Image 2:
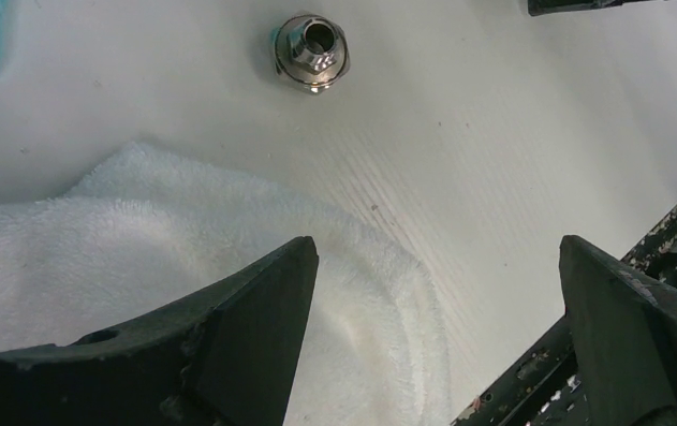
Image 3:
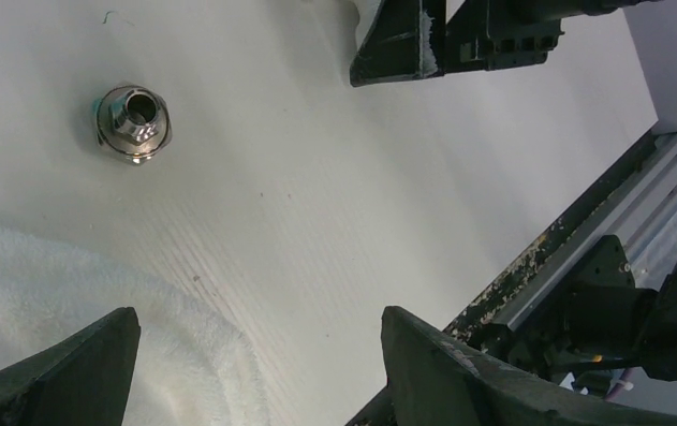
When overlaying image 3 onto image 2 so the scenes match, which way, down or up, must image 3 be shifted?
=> Up
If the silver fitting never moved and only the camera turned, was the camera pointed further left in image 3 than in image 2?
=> No
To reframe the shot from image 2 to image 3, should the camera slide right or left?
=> Right
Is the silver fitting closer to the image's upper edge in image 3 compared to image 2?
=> No
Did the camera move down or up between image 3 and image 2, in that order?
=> Down
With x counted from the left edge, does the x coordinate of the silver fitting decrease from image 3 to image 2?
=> No
